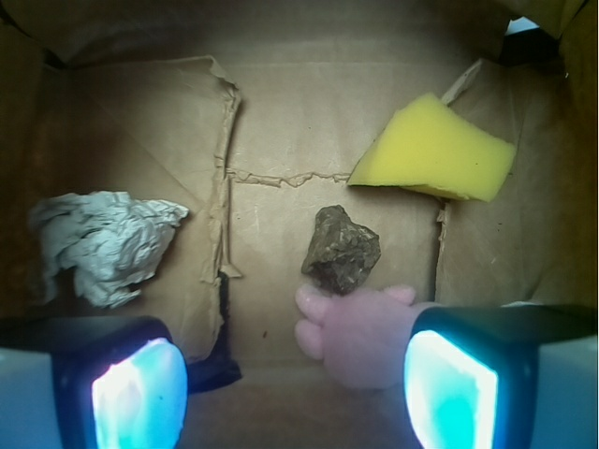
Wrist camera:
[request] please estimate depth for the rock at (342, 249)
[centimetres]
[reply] It's about 12.5 cm away.
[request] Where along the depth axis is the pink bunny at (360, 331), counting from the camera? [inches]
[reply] Roughly 4.9 in from the viewpoint.
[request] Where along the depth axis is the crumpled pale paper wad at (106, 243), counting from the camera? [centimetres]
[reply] The depth is 11.3 cm.
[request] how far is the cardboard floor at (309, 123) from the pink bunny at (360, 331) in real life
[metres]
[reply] It comes to 0.102 m.
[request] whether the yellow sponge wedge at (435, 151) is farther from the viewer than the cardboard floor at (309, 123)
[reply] No.
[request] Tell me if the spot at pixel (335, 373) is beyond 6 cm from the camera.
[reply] Yes.
